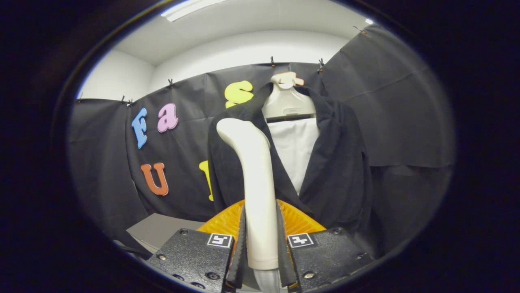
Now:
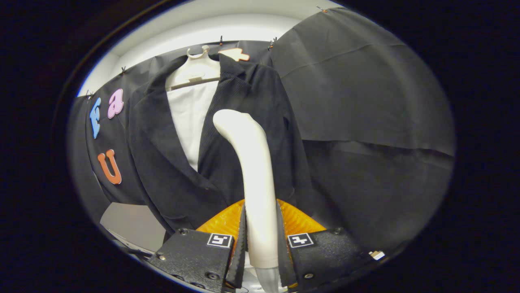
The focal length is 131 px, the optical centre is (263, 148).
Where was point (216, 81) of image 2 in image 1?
[313, 118]
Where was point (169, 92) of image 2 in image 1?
[269, 124]
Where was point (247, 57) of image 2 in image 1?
[302, 81]
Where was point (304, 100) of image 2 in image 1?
[363, 128]
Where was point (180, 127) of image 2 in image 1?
[286, 161]
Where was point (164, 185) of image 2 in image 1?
hidden
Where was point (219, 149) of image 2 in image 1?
[320, 181]
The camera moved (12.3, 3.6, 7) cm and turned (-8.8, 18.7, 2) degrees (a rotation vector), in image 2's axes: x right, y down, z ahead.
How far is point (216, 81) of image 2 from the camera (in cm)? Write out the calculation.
In image 1: (313, 118)
Lens distortion: too large to triangulate
Depth by eye ≈ 23.6 cm
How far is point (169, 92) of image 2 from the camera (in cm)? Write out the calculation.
In image 1: (269, 124)
Lens distortion: too large to triangulate
Depth by eye ≈ 20.3 cm
